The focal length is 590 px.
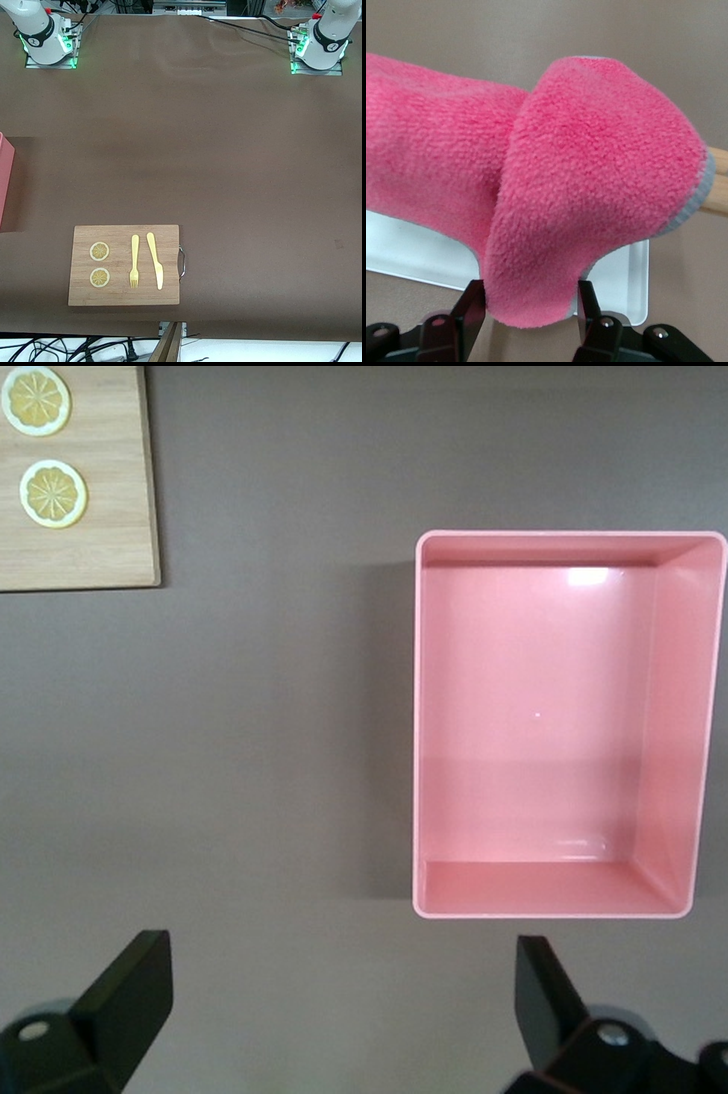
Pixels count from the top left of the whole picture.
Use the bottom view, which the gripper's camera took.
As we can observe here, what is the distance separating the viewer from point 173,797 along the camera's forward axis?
60.3 centimetres

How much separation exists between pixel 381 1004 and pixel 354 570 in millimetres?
455

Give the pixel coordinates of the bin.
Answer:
(422, 730)

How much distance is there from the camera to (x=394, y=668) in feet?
1.863

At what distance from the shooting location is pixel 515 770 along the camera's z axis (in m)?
0.580

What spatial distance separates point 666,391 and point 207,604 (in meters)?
0.462

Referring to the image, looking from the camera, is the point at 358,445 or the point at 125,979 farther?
the point at 358,445

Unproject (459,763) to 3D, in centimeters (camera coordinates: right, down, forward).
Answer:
(9.4, 3.4, 58.1)

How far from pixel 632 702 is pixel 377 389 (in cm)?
37.7

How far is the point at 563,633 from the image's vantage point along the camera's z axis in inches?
21.78

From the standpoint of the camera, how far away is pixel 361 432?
0.532 meters

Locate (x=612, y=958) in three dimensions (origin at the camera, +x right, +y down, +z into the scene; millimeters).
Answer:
(263, 242, 608)

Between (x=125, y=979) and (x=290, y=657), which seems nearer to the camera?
(x=125, y=979)

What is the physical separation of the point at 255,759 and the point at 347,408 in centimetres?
34.0

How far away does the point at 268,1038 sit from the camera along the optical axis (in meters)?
0.647

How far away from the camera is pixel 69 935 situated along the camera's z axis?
63.6 centimetres

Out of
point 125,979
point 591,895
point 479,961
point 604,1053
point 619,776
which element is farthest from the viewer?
point 479,961

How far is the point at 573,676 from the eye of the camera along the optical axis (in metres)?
0.560
